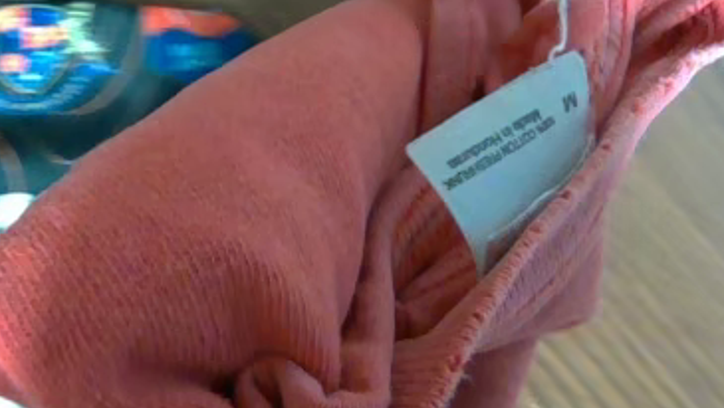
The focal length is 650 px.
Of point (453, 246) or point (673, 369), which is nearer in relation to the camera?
point (453, 246)

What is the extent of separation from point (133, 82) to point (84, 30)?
24mm

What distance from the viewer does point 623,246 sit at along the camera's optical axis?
0.35m

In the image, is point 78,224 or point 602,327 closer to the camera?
point 78,224

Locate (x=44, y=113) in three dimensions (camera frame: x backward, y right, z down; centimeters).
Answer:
(-20.4, -10.6, -3.0)

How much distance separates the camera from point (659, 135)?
14.41 inches

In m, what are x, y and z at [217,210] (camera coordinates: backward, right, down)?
(-0.113, -0.026, 0.001)

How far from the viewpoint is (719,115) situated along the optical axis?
15.10 inches

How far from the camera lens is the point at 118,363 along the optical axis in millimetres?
99

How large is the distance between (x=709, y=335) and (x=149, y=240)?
358 mm

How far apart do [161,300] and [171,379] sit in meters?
0.01

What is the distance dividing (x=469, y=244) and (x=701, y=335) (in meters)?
0.27

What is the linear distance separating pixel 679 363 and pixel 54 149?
0.33 meters

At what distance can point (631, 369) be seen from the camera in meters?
0.35

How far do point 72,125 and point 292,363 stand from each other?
0.14 m

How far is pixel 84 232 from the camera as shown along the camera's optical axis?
0.10 m

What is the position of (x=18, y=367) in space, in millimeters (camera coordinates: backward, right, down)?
(-92, -52, 25)

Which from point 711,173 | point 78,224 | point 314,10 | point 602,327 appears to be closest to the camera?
point 78,224

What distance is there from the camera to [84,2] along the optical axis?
0.690 ft

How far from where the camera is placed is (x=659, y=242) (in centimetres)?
36.4

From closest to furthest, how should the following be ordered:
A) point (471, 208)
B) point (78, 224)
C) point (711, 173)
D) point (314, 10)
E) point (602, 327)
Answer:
point (78, 224) → point (471, 208) → point (314, 10) → point (602, 327) → point (711, 173)

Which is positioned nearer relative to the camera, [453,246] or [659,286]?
[453,246]

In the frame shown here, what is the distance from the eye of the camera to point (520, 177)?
0.17 metres
